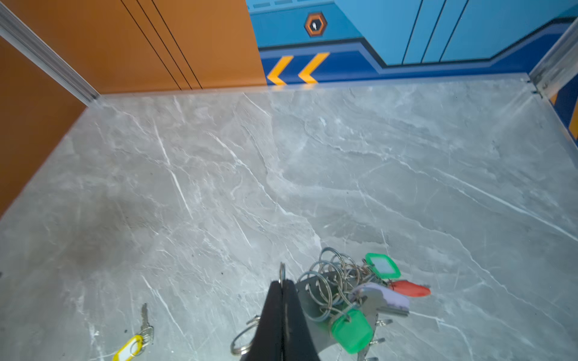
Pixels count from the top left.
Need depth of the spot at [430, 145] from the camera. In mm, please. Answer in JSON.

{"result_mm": 362}

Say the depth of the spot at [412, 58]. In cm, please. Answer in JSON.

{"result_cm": 44}

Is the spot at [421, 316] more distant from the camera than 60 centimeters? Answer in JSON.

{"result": false}

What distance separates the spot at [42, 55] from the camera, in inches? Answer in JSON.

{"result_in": 22}

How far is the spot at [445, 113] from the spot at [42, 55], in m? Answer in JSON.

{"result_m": 1.02}

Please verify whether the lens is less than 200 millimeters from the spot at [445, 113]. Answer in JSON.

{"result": false}

